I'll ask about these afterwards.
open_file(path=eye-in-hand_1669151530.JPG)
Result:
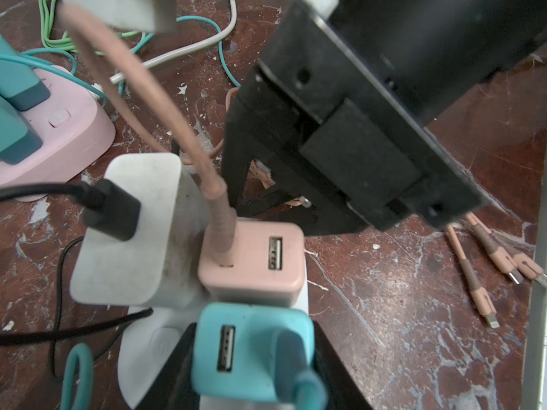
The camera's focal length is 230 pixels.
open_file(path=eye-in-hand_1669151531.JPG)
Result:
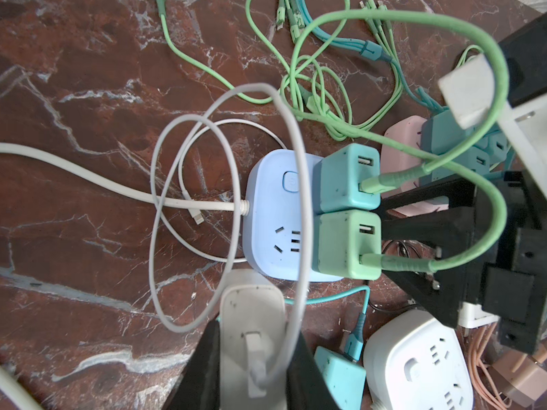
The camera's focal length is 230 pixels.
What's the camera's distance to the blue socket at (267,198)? 7.0 inches
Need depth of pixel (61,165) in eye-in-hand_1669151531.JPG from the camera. 6.0 inches
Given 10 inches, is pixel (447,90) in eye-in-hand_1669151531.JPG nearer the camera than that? Yes
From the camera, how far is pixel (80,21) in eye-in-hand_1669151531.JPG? 6.7 inches
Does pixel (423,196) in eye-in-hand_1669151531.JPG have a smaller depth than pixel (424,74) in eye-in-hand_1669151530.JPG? No
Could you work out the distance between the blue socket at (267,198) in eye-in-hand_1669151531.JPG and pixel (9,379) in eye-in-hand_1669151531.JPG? 7.6 inches
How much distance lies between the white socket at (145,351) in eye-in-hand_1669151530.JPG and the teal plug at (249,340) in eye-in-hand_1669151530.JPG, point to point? 3.2 inches
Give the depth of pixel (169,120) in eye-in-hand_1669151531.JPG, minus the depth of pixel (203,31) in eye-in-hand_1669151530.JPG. -2.8 inches
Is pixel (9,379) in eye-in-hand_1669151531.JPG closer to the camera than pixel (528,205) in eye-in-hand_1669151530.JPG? Yes
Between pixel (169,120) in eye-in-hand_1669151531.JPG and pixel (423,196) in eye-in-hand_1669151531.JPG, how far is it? 8.6 inches
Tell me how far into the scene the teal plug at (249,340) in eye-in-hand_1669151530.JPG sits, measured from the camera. 2.9 inches
